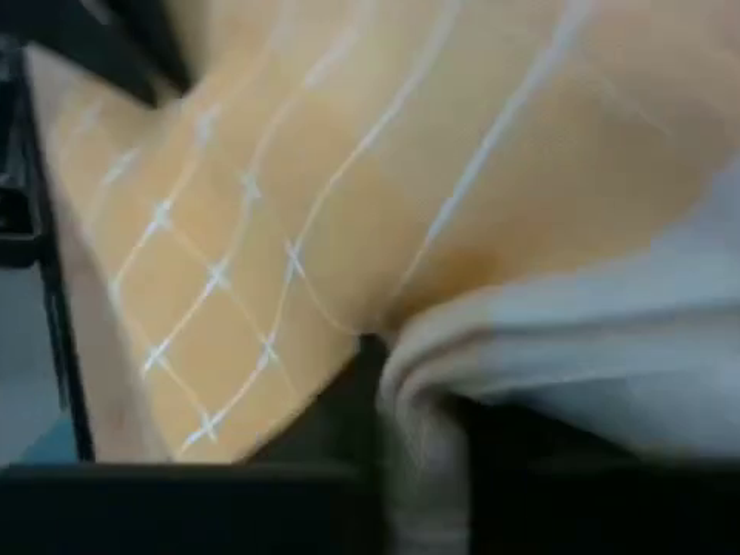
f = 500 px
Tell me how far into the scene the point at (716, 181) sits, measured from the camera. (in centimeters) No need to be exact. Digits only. 8
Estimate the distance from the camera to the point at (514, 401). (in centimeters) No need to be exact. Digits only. 8
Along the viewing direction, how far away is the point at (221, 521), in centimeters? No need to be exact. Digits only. 4
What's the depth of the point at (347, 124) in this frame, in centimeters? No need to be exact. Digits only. 13
